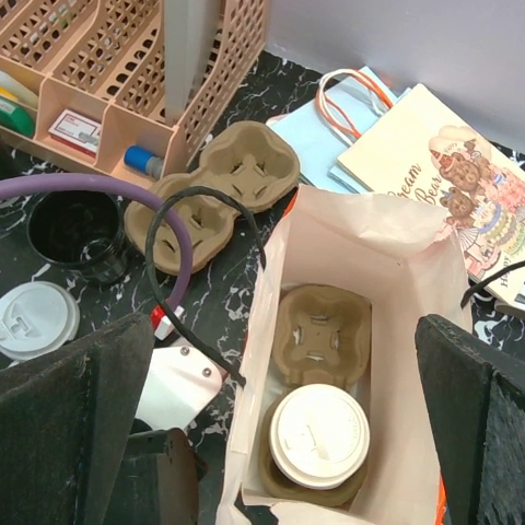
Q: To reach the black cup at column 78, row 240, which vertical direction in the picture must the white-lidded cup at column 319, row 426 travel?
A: up
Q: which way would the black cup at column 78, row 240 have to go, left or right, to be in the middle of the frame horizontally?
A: right
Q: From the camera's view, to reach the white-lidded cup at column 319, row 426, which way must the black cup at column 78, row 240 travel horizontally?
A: right
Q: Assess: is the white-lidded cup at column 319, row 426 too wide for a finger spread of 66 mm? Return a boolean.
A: true
